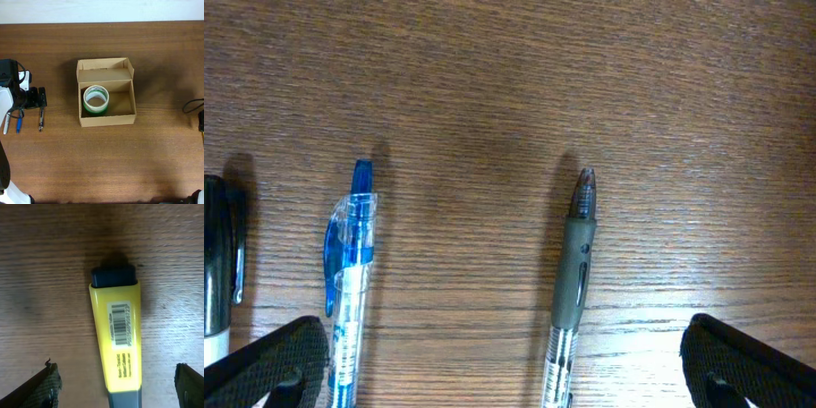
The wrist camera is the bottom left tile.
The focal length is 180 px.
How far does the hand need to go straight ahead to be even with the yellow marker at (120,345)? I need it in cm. 1.5 cm.
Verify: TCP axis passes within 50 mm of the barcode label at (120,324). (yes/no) Yes.
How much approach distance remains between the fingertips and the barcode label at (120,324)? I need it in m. 0.014 m.
